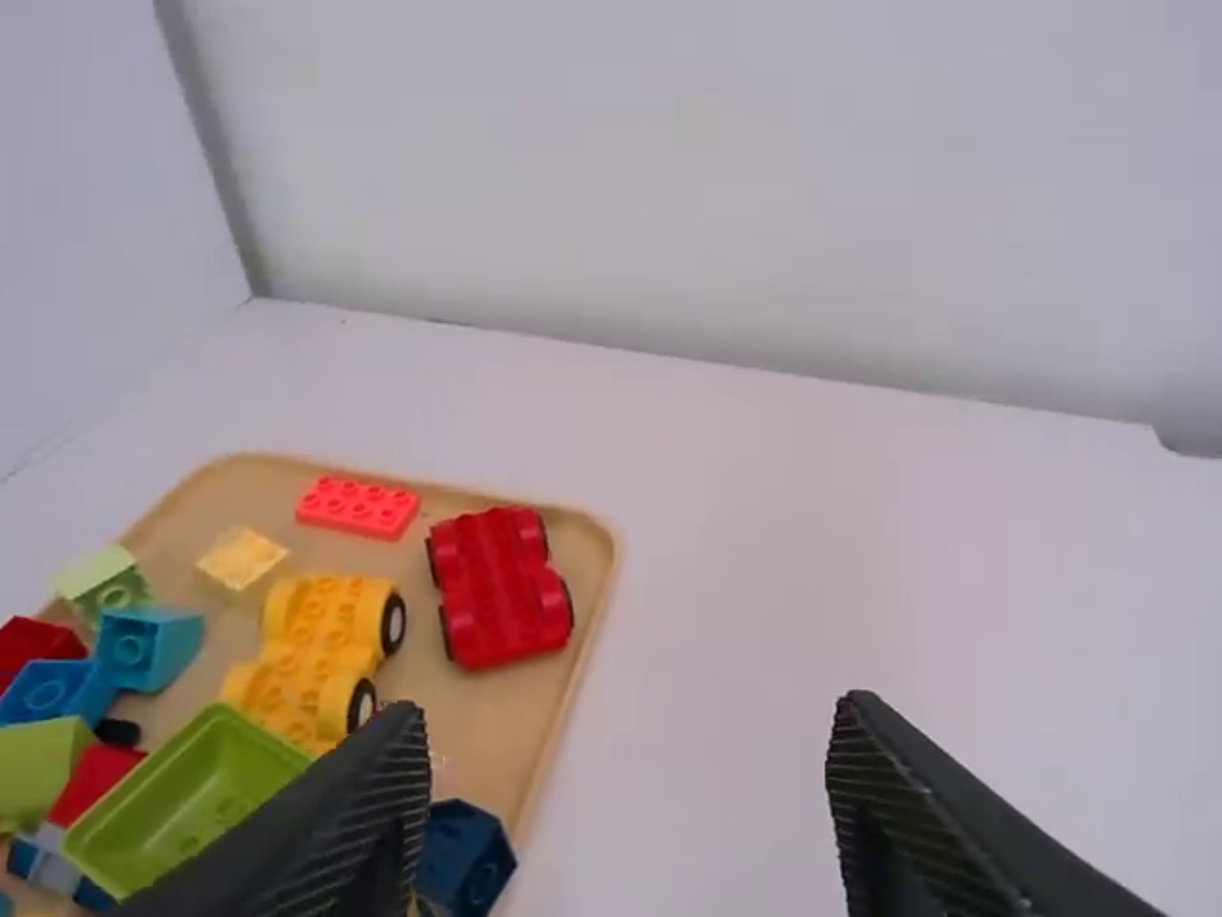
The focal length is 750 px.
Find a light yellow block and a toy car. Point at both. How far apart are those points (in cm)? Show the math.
Light yellow block: pixel (243, 554), depth: about 38.3 cm
Toy car: pixel (333, 629), depth: about 34.3 cm
Offset across the image: about 6.9 cm
Depth offset = 38.3 - 34.3 = 4.0 cm
Total distance = sqrt(offset across the image^2 + depth offset^2) = sqrt(6.9^2 + 4.0^2) = 8.0 cm
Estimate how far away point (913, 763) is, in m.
0.072
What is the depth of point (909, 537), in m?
0.429
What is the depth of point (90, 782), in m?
0.279
